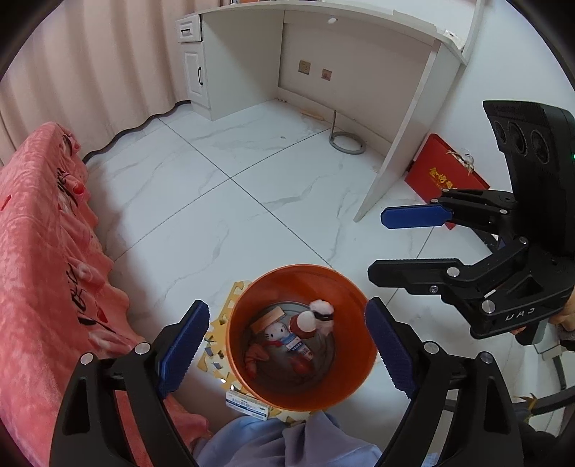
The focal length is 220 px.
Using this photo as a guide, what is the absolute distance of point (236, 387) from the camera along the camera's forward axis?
1.544 ft

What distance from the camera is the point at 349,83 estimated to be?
3.086ft

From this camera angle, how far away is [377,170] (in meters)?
1.012

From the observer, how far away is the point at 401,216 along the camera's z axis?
160mm

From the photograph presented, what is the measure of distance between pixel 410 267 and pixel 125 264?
0.873m

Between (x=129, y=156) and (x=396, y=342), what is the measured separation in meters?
1.420

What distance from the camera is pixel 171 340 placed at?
3.03 inches

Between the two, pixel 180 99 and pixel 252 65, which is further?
pixel 180 99

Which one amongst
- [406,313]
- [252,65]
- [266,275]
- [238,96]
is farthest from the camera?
[238,96]

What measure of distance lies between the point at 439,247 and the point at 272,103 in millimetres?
1348

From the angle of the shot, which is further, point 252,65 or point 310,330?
point 252,65

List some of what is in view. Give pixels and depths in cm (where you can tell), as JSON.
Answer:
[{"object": "white built-in desk", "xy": [359, 47]}, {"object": "yellow foam puzzle mat", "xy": [229, 298]}, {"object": "round orange plastic bin", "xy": [251, 298]}, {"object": "small white cat plush toy", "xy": [275, 328], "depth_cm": 51.9}]

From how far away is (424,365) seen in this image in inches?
2.59

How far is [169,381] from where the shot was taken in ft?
0.211

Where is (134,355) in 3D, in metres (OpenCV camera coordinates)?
(-0.061, 0.044, 0.066)

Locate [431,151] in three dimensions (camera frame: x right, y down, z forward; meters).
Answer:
(0.664, -0.433, 0.776)

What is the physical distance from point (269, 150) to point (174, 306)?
2.689 ft

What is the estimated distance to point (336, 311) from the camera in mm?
438
